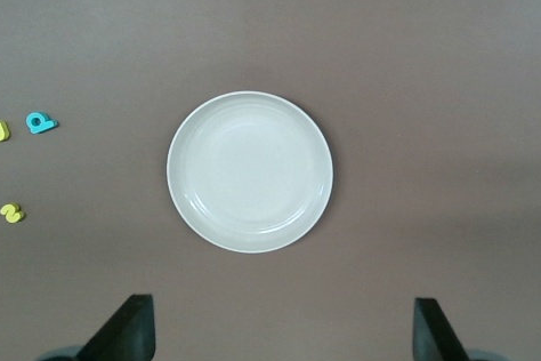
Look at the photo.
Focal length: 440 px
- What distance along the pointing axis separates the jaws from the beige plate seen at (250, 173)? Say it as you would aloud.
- three hundred eighty-five millimetres
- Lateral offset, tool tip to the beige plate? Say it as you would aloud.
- left by sixty-seven millimetres
